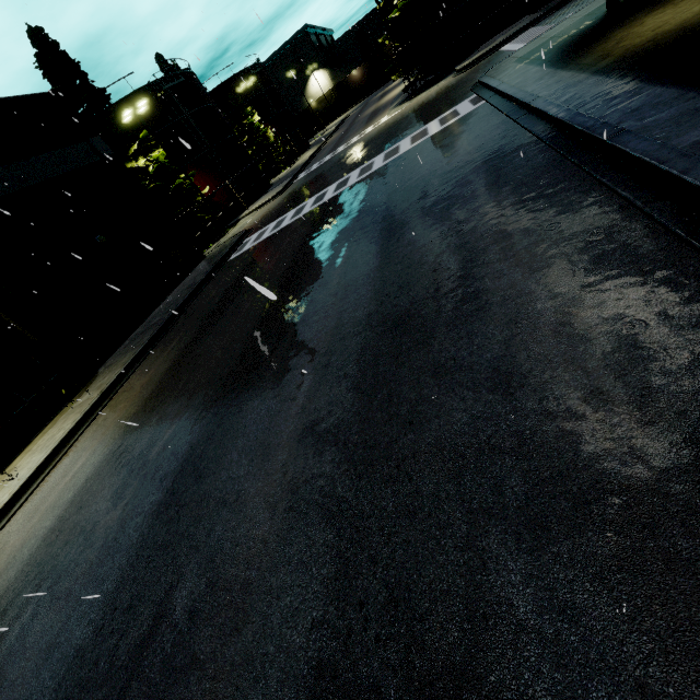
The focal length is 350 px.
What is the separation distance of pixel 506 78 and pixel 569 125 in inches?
341

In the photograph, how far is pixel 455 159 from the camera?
416 inches

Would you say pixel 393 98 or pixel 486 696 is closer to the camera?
pixel 486 696

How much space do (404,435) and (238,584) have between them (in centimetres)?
244

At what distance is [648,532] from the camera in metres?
2.36

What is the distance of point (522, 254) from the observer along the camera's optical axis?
5348 mm

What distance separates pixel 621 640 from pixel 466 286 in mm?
4419

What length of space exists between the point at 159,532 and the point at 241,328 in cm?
582

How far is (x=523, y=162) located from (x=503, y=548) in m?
8.02

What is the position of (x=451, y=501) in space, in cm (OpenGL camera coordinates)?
(93, -140, -323)

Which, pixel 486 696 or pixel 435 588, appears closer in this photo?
pixel 486 696

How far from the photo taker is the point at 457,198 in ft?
27.2

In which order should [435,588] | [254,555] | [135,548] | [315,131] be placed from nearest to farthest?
[435,588] < [254,555] < [135,548] < [315,131]

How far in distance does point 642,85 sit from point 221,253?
20.1 metres

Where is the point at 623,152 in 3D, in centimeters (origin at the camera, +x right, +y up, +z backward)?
(422, 304, -539)

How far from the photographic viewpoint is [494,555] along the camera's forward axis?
9.00ft

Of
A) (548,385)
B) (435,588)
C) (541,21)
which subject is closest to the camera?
(435,588)

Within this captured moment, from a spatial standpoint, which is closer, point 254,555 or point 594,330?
point 594,330

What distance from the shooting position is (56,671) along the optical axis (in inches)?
172

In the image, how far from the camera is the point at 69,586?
5520 millimetres

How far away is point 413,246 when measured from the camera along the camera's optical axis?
7.68 meters

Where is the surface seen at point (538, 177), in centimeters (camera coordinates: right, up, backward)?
(368, 336, -684)

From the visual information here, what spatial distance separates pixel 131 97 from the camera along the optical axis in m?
29.3
